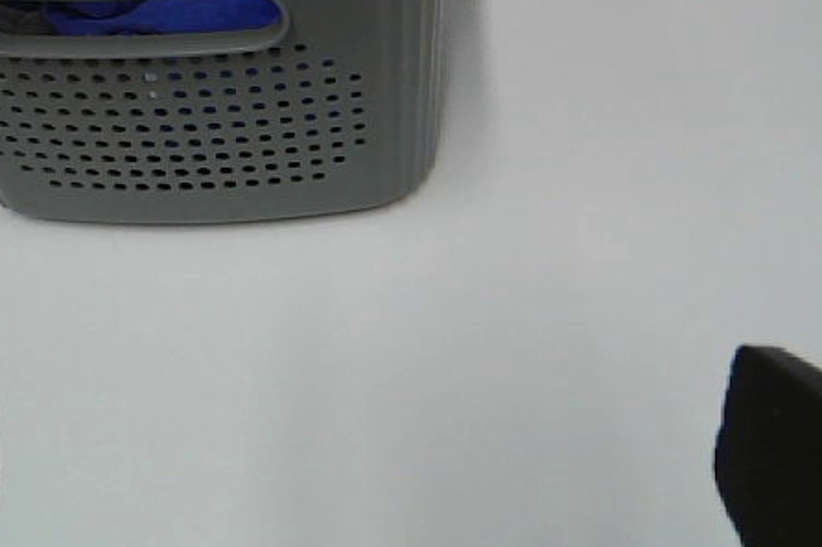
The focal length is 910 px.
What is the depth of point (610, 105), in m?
0.490
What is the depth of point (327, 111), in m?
0.385
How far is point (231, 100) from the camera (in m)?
0.376
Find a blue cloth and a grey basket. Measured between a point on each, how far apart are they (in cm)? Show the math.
Blue cloth: pixel (240, 11), depth ≈ 34.6 cm
Grey basket: pixel (310, 115), depth ≈ 38.6 cm
Offset across the image ≈ 4.4 cm
Depth offset = 38.6 - 34.6 = 4.0 cm
Total distance = √(offset across the image² + depth offset²) = √(4.4² + 4.0²) = 5.9 cm
